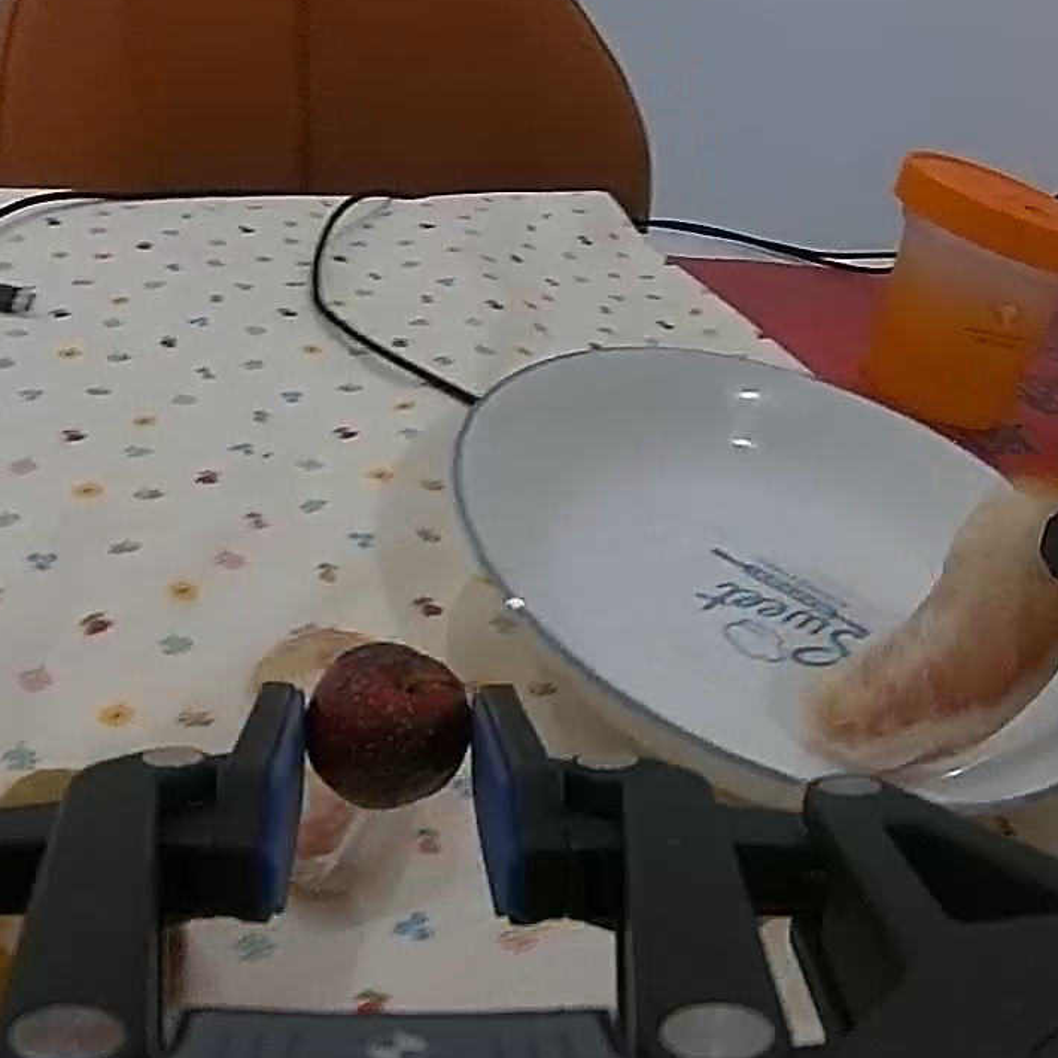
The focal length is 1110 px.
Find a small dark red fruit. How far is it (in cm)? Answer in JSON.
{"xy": [385, 714], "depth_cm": 14.0}
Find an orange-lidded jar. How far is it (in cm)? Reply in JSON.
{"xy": [988, 257], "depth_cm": 41.3}
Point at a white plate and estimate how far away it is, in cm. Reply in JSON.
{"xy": [699, 525], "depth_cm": 33.4}
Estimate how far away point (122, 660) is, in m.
0.249
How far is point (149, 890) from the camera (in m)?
0.077
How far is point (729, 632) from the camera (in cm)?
29.1
